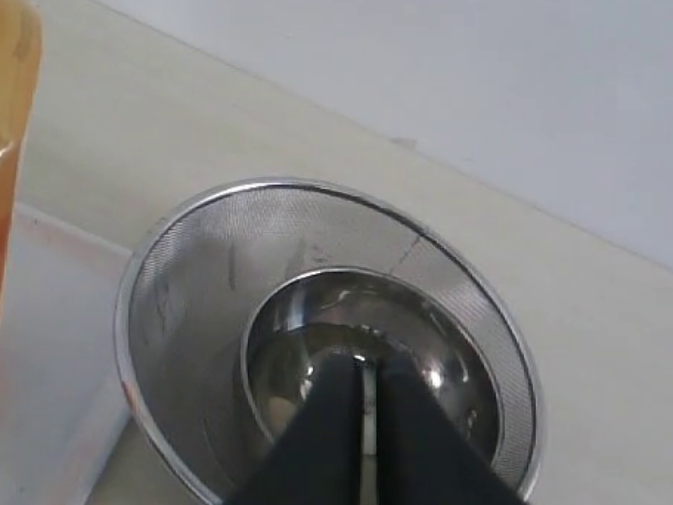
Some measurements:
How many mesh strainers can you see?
Just one
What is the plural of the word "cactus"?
Cacti or cactuses
So how far away from us is pixel (576, 355) in this picture?
About 53.9 centimetres.
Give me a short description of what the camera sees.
A shiny metal bowl is sitting inside a larger round mesh strainer on a pale surface. On the left there is part of an orange object and a whitish, flat, see-through-looking item. The dark, blurry shape of the gripper covers the bottom middle of the view.
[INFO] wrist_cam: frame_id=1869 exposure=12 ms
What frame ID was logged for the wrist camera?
The logged frame ID was 1869.
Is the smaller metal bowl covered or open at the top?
It is open at the top, with no cover on it.
Which is further off, the spot at (12, 477) or the round steel strainer bowl at (191, 284)?
The round steel strainer bowl.
